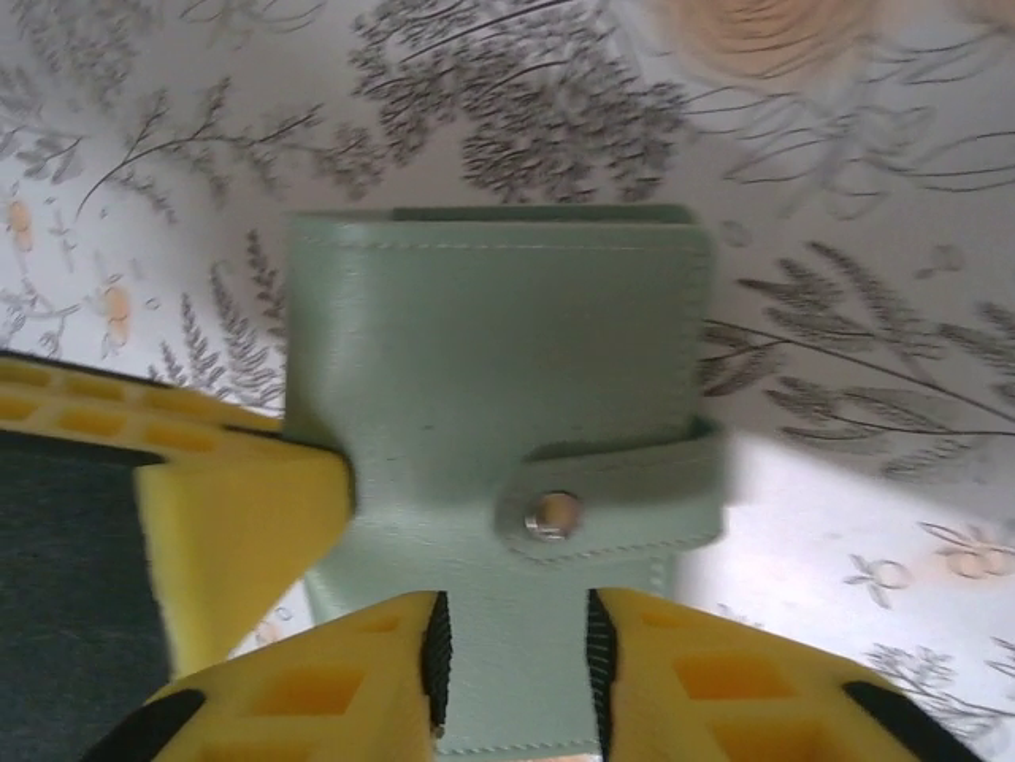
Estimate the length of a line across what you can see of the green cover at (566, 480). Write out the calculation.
Real span ≈ 6.7 cm
Edge pixels: (357, 487), (722, 476)
Apparent span = √((722 - 357)² + (487 - 476)²) = 365 px
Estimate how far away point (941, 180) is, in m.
0.101
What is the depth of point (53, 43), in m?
0.193
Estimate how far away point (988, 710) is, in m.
0.114
